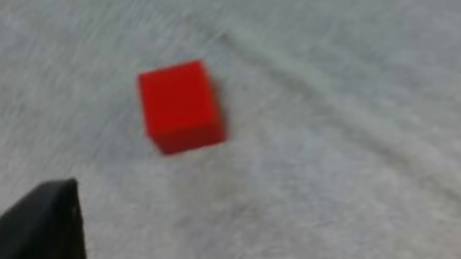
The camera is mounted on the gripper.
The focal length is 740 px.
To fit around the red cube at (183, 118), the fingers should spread 3.9 centimetres.
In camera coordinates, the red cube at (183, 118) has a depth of 40.1 centimetres.
